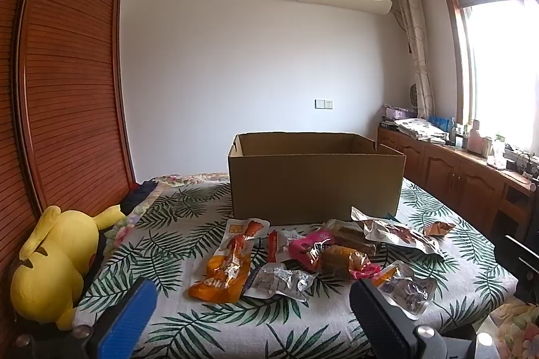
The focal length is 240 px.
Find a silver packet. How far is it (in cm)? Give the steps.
Location: (279, 283)
Edge pixels: (253, 279), (312, 284)
Size in the image = sqrt((312 - 253)^2 + (284 - 279)^2) = 59 px
Real size: about 7.0 cm
Distance = focal length * real size / size in the image = 240 * 7.0 / 59 = 28.5 cm
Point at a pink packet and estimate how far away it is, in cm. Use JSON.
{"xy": [307, 247], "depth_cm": 30.2}
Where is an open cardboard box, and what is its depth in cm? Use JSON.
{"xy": [316, 182], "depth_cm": 37.6}
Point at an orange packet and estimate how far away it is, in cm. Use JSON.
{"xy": [223, 272], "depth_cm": 28.2}
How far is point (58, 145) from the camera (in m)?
0.667
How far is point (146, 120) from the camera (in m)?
2.067
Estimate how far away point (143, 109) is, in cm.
201.7
